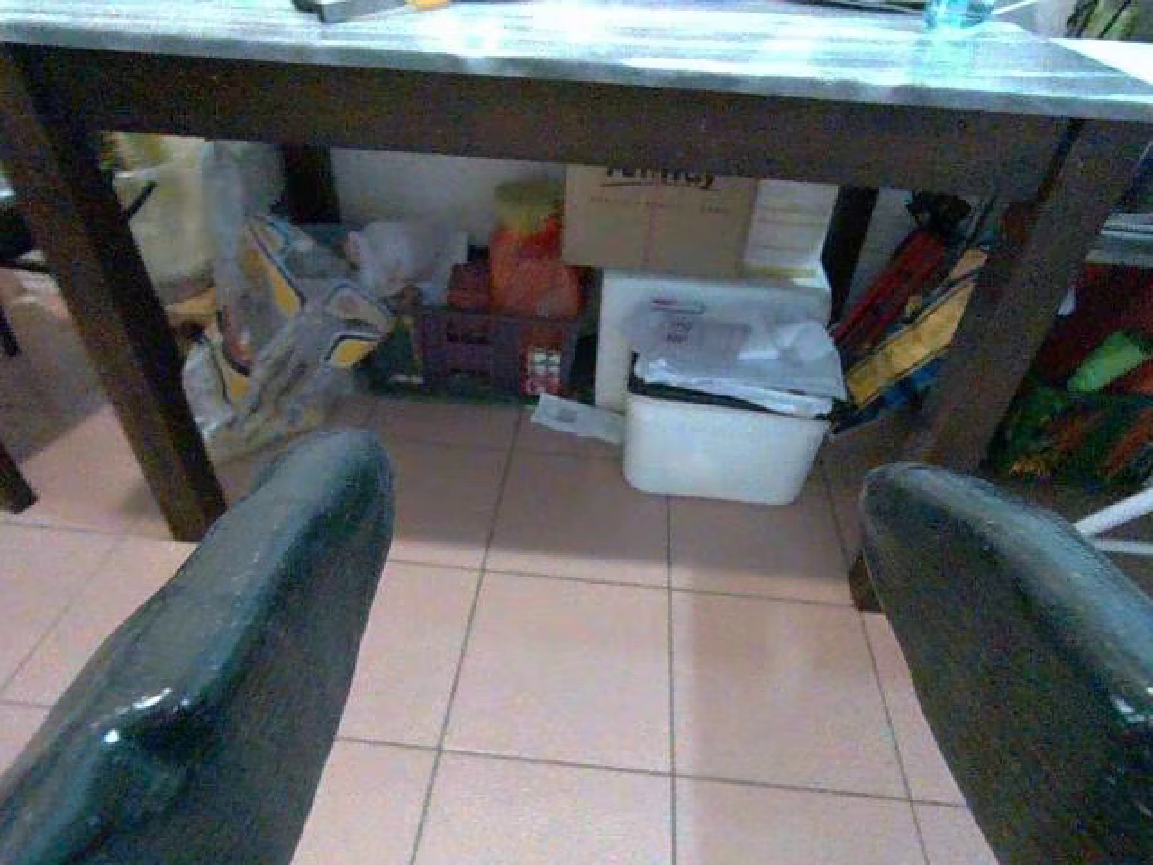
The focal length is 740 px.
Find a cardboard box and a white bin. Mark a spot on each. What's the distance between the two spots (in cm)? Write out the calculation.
Cardboard box: at (631, 217), depth ~ 116.5 cm
White bin: at (687, 449), depth ~ 113.9 cm
Offset across the image ~ 37.8 cm
Depth offset = 116.5 - 113.9 = 2.6 cm
Straight-line distance = sqrt(offset across the image**2 + depth offset**2) = sqrt(37.8**2 + 2.6**2) = 37.9 cm
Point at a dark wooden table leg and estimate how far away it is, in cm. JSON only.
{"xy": [69, 206], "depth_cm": 75.4}
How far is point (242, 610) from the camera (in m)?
0.062
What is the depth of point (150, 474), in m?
0.996
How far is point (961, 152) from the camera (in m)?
0.660
